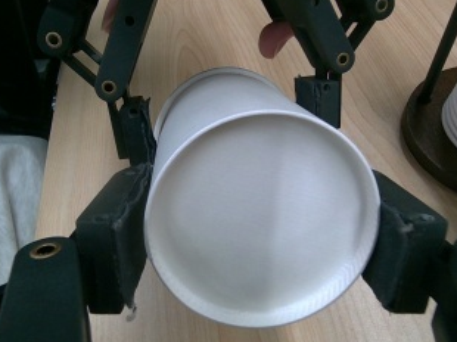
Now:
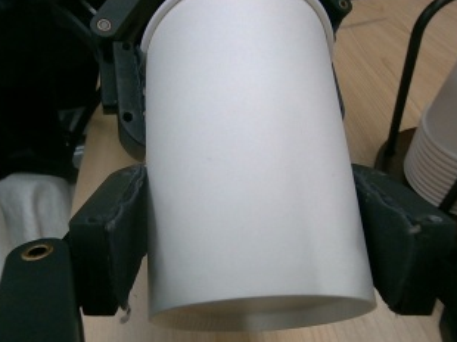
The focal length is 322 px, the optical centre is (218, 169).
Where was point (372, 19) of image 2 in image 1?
out of view
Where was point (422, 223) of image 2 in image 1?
on the gripper
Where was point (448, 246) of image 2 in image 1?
on the gripper
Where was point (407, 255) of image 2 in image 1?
on the gripper
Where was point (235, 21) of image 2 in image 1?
out of view
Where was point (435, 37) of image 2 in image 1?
out of view
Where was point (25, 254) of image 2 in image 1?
on the gripper
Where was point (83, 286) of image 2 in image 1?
on the gripper
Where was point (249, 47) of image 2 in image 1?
out of view
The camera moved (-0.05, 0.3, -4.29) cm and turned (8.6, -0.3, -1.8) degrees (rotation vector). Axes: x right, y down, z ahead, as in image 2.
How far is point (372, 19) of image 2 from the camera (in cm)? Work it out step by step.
Same point in image 1: out of view, so can't triangulate
Depth by eye ≈ 42.8 cm
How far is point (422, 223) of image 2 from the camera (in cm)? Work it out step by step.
Same point in image 1: it moves with the camera, so can't triangulate
Depth by eye ≈ 6.4 cm
